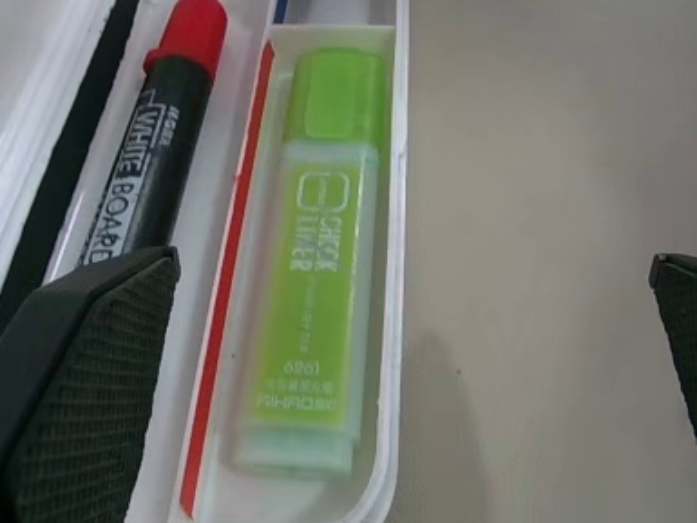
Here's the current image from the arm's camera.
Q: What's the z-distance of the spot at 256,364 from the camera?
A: ~0.148 meters
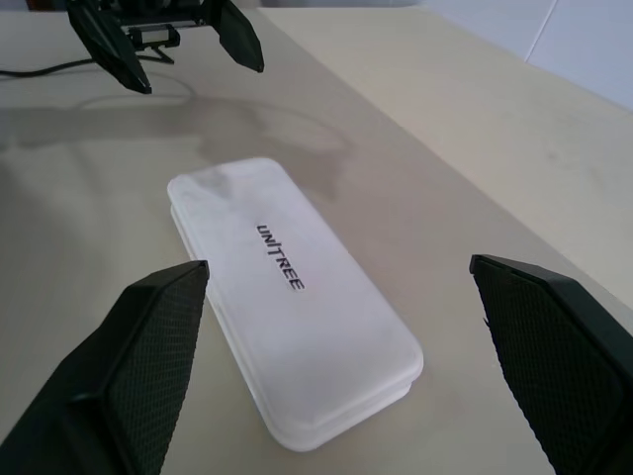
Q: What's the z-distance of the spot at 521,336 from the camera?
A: ~0.079 meters
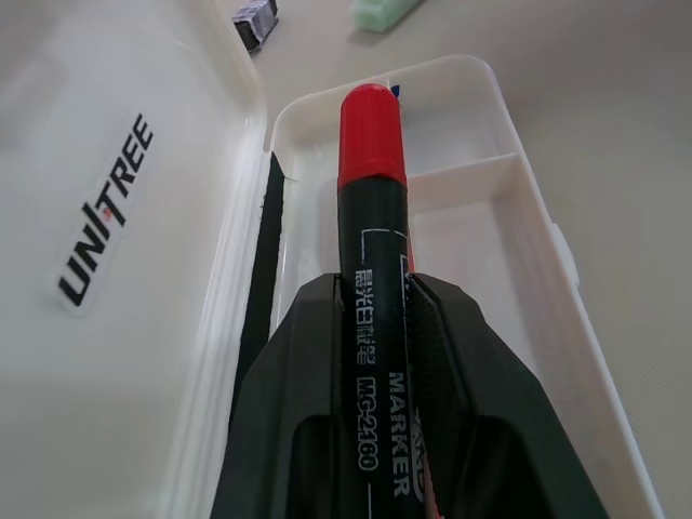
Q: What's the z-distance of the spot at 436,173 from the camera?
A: ~0.129 meters
